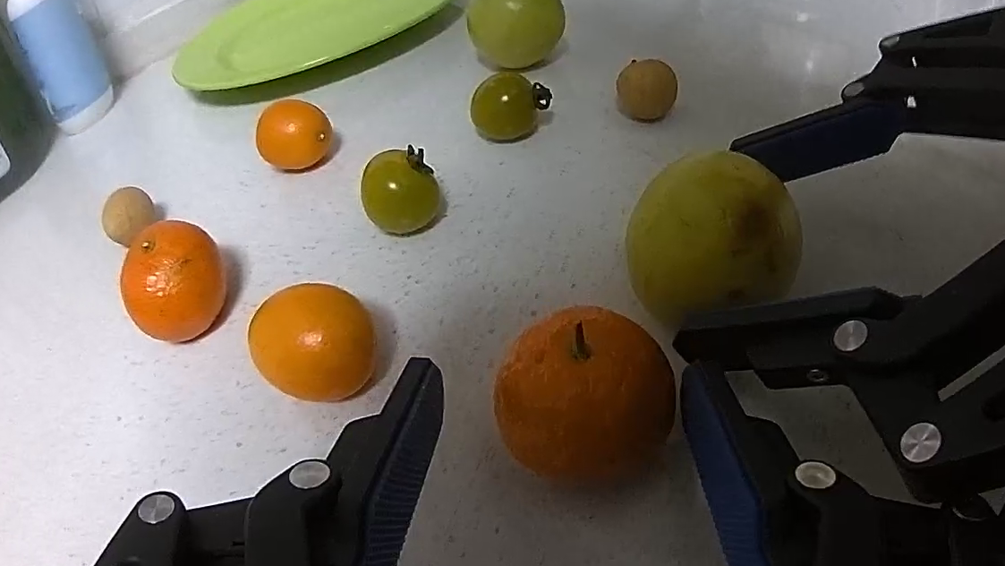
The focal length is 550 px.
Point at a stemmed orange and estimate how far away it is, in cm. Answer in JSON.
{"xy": [584, 394], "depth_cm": 10.3}
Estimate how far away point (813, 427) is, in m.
0.13
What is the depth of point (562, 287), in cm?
16.9
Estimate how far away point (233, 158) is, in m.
0.24
